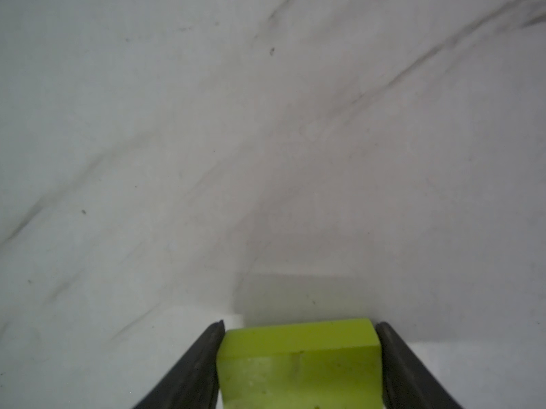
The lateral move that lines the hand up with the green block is 0.4 cm right.
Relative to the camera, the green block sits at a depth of 8.2 cm.
